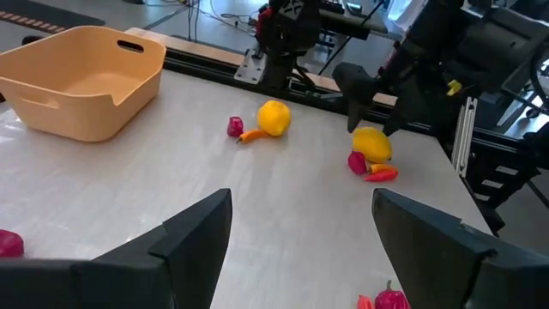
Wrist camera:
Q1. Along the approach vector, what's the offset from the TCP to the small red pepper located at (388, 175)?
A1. roughly 11.6 inches

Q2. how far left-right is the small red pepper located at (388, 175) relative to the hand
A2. 6.3 inches right

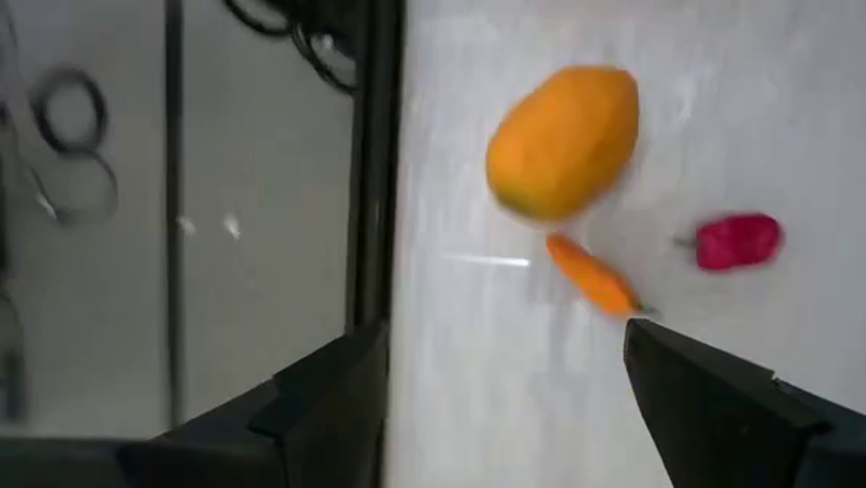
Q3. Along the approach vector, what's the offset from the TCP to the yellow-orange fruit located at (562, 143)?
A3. roughly 3.5 inches

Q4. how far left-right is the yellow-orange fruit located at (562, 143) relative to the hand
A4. 1.0 inches right

